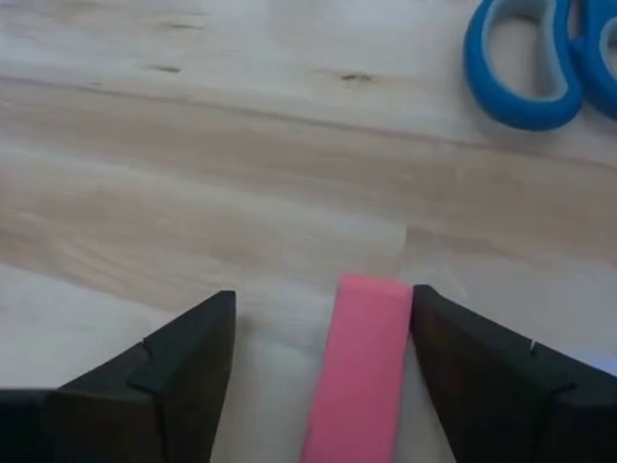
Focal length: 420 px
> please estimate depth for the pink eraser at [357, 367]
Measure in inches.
3.6 in.
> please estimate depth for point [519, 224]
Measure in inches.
4.2 in.
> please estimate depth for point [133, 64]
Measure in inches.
5.5 in.
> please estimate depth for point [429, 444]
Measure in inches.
3.6 in.
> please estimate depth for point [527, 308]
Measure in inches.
3.9 in.
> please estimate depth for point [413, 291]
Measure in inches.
4.1 in.
